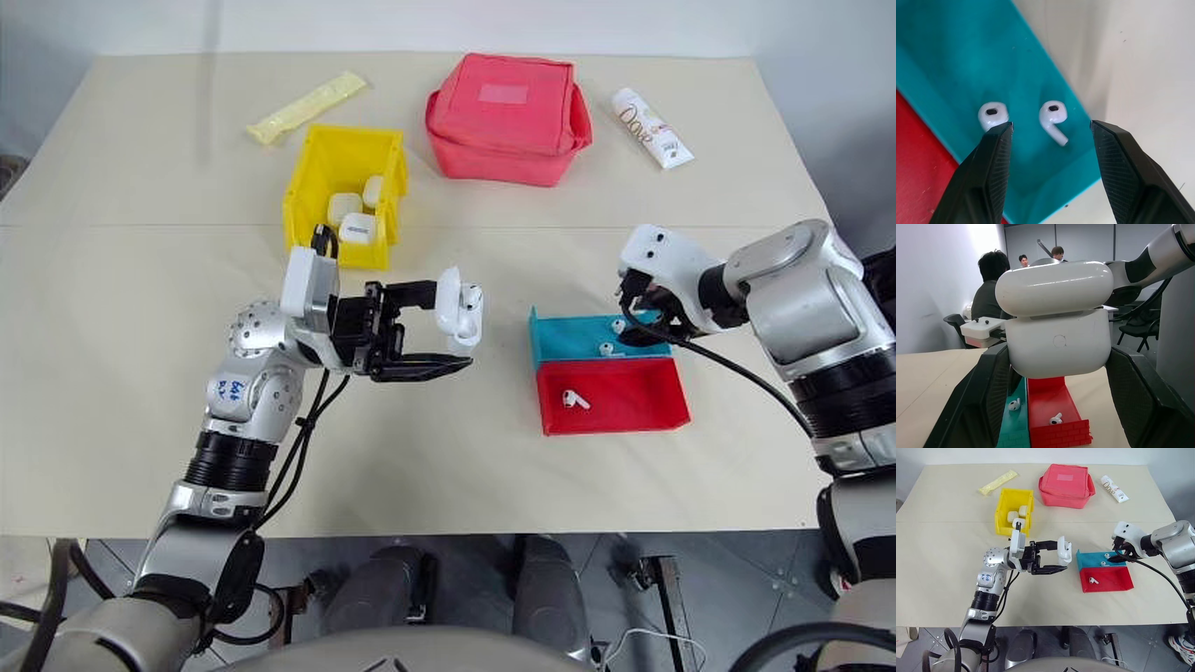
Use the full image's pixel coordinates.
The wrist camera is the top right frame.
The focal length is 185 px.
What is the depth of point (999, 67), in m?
0.14
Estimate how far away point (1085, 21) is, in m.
0.15
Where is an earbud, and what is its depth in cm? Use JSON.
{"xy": [1053, 114], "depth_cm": 13.0}
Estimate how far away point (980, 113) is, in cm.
13.6
